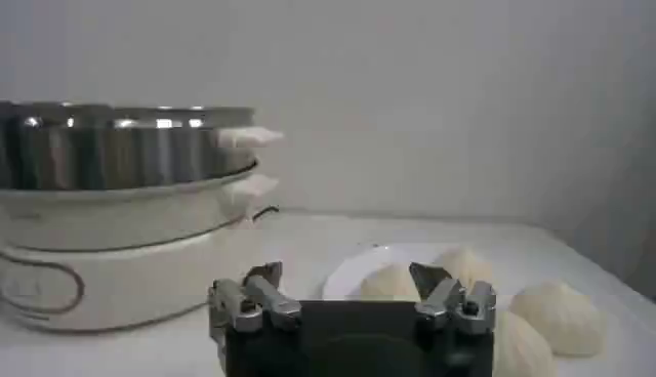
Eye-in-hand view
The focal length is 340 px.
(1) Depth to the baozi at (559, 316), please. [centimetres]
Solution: 31.9 cm
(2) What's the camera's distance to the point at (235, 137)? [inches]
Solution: 13.7 in
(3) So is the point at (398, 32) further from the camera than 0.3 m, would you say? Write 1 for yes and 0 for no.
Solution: 1
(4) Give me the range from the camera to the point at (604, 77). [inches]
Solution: 24.0 in
